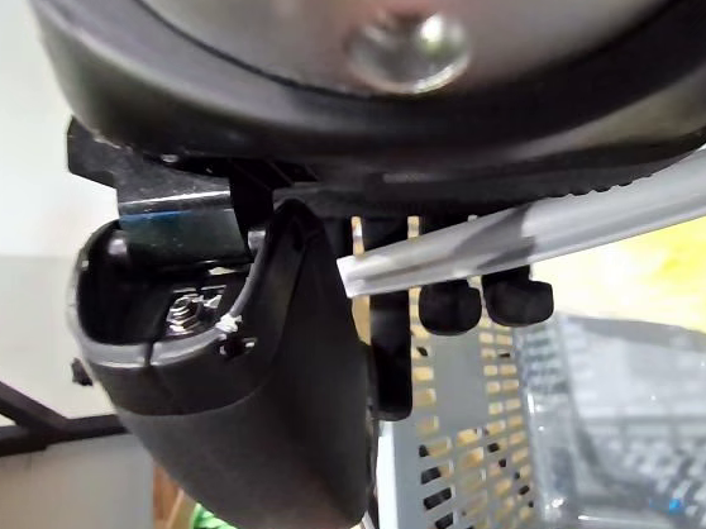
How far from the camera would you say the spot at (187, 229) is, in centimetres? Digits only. 6
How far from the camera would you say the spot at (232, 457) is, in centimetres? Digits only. 6
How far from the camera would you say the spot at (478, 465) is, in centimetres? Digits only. 27
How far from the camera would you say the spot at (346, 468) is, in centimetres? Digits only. 8
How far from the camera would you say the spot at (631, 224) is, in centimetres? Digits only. 8
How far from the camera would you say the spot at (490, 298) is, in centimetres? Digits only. 12
